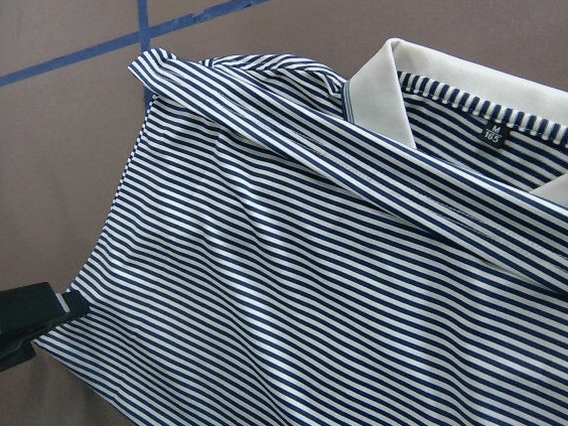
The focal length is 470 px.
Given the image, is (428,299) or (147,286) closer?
(428,299)

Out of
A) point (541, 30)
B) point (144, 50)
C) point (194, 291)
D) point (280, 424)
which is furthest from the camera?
point (144, 50)

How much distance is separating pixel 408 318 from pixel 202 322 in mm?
153

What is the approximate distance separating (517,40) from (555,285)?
0.15m

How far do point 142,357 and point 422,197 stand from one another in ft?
0.80

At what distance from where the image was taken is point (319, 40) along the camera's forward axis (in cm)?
33.5

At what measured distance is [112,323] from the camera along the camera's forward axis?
1.232ft

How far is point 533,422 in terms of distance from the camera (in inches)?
10.45

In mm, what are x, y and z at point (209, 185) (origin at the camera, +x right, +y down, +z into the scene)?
(-57, -21, 356)

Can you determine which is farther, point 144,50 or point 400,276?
point 144,50

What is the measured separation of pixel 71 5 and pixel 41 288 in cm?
26.1

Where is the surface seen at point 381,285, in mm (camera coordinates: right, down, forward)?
(63, 47, 302)

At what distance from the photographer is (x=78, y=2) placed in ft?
1.39

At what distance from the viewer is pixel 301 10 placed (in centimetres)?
34.1

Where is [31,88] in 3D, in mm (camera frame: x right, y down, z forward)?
(-237, -117, 439)

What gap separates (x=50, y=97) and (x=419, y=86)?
0.33m

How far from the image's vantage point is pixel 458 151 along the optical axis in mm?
297

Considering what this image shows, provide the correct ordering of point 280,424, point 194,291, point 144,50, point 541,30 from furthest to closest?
point 144,50 → point 194,291 → point 280,424 → point 541,30

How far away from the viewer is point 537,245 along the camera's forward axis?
267 mm

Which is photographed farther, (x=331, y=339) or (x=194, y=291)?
(x=194, y=291)

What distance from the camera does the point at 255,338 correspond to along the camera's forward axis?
13.04 inches

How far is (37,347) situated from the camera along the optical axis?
1.371 feet

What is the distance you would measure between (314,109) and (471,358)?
193 mm
